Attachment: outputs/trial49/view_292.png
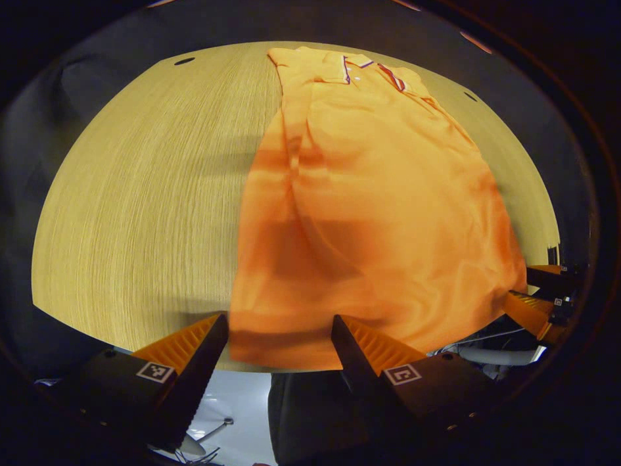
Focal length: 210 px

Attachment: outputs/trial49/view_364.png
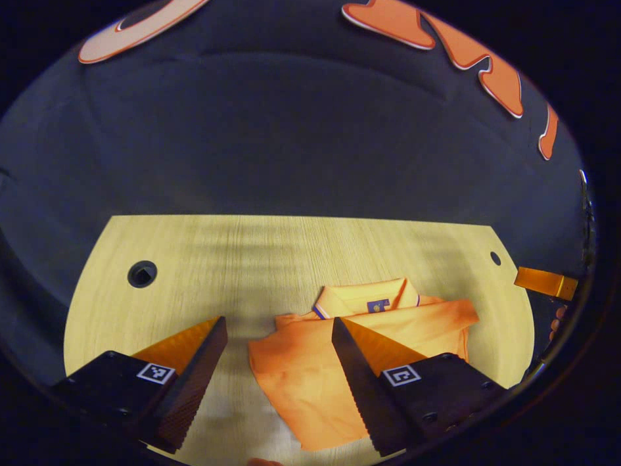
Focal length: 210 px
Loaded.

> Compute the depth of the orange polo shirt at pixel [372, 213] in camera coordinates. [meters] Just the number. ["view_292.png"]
0.167
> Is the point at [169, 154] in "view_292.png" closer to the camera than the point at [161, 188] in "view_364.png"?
yes
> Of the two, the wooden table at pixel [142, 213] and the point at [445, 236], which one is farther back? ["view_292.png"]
point at [445, 236]
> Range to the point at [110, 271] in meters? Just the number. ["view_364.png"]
0.240
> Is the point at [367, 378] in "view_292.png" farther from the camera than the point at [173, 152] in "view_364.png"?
no
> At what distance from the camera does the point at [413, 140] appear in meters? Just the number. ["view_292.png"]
0.202
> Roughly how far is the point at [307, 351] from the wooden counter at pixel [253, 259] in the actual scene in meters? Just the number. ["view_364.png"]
0.179
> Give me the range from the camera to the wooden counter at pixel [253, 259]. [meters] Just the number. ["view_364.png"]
0.322
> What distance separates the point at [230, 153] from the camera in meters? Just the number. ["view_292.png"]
0.173
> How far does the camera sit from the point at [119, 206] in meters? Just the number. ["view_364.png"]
0.298
